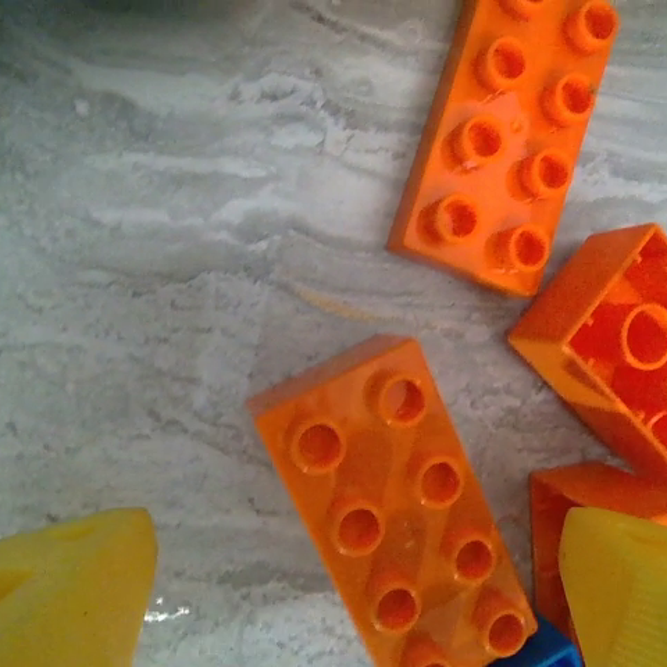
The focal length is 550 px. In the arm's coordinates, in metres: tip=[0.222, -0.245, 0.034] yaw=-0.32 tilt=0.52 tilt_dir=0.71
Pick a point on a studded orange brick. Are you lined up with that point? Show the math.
Studded orange brick: at (392, 500)
Spot straight below the gripper: (357, 539)
Offset right in the picture ≈ 0.006 m
Offset up in the picture ≈ 0.006 m
Picture right, in the arm's axes = (cos(yaw), sin(yaw)) = (cos(-0.32), sin(-0.32)) = (0.949, -0.315)
Picture up, in the arm's axes = (-sin(yaw), cos(yaw)) = (0.315, 0.949)
Move = offset right * picture right + offset up * picture up = 0.006 * (0.949, -0.315) + 0.006 * (0.315, 0.949) = (0.008, 0.004) m
Goal = tip + move = (0.222, -0.245) + (0.008, 0.004) = (0.230, -0.241) m
Distance to move = sqrt(0.008^2 + 0.004^2) = 0.009 m
Lined up (within 0.02 m)? 0.009 < 0.02, so yes
